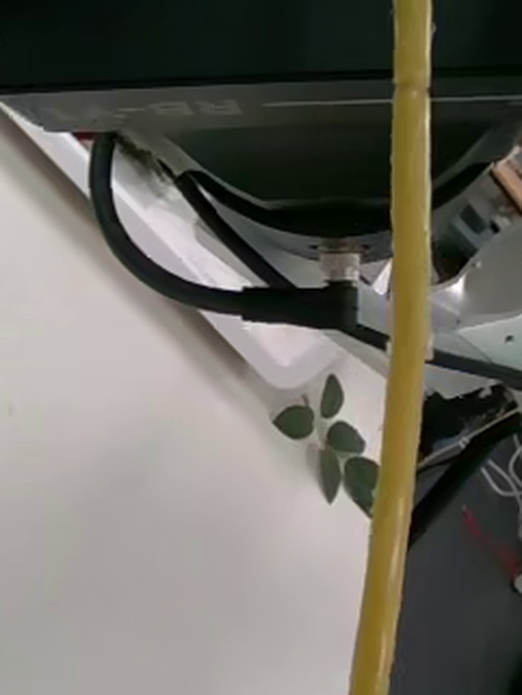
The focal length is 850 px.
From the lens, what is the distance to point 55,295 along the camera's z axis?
0.58 m

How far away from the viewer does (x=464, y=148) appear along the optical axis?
154 mm

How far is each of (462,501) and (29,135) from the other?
2.53 m

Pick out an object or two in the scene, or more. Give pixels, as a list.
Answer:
- yellow-green stem [395, 353]

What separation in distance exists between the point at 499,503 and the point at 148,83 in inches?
126.74

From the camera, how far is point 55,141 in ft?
2.11

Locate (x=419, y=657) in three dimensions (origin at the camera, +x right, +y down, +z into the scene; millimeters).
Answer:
(407, 800, 2137)

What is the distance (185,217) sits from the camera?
77.6 cm

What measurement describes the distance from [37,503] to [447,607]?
2.15 meters

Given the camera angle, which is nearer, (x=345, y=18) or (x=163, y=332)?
(x=345, y=18)

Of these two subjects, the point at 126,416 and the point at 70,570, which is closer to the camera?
the point at 70,570

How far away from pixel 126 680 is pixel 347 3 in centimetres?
39.6

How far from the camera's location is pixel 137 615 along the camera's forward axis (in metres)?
0.47

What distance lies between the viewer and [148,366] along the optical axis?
2.021ft

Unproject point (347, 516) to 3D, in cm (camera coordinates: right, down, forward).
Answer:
(7.3, 14.3, 70.7)

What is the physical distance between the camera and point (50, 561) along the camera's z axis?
44.5cm

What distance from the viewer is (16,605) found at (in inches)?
16.27
